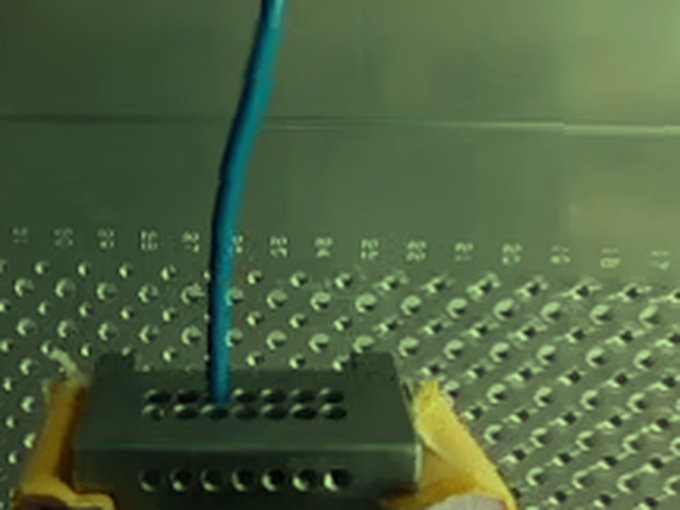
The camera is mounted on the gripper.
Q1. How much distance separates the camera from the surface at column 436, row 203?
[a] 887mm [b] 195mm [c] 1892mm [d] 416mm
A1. [d] 416mm

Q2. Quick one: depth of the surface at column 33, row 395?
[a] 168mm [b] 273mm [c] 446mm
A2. [c] 446mm

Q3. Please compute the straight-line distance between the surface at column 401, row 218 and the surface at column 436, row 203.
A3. 16mm

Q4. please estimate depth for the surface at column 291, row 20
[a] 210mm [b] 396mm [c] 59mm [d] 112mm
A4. [b] 396mm

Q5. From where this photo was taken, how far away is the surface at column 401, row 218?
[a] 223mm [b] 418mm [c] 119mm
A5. [b] 418mm

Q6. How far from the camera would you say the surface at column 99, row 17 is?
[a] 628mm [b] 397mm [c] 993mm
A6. [b] 397mm

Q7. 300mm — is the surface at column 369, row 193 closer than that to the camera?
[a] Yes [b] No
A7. [b] No

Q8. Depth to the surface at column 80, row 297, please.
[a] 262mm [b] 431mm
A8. [b] 431mm

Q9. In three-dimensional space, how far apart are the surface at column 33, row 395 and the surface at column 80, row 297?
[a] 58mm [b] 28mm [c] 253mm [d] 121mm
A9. [a] 58mm

